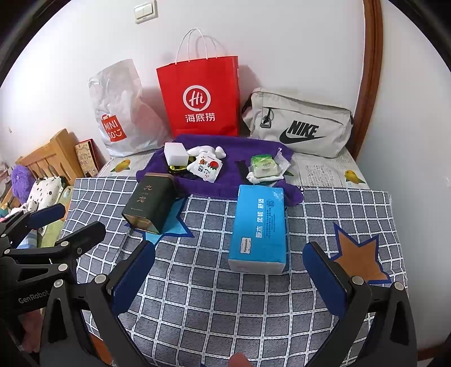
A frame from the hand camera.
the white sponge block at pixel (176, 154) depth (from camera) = 40.4 centimetres.
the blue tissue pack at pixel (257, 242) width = 8.5 centimetres.
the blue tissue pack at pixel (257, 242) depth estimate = 25.3 centimetres.
